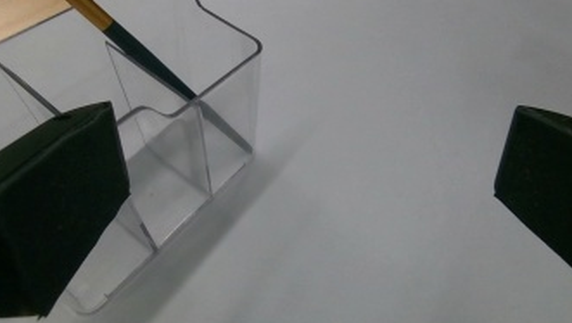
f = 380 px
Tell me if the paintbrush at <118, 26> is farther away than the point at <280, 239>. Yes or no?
No.

